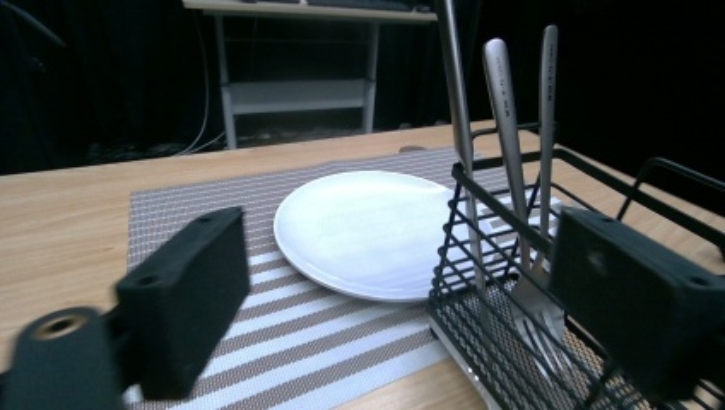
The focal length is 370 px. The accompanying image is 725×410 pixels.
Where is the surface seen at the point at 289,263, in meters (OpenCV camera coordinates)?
(-0.062, 0.049, 0.315)

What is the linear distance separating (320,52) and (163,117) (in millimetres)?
849

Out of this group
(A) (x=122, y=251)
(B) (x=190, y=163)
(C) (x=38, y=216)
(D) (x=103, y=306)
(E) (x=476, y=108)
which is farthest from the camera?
(E) (x=476, y=108)

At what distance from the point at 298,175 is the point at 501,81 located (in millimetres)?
304

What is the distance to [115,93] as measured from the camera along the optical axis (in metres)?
1.693

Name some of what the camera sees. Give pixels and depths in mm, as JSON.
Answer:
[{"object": "fork", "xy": [513, 154], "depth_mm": 194}]

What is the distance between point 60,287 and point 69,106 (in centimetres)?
157.1

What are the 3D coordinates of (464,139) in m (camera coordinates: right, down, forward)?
(0.053, -0.035, 0.194)

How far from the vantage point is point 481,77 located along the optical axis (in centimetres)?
145.6

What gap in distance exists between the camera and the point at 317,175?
1.490 ft

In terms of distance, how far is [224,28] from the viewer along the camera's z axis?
1702mm

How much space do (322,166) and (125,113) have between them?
67.28 inches

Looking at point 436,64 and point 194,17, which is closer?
point 194,17

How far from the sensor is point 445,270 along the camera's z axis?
31.6 cm

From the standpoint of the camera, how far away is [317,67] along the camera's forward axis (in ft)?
6.402

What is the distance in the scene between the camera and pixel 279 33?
70.77 inches

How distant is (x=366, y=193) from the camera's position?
416 mm
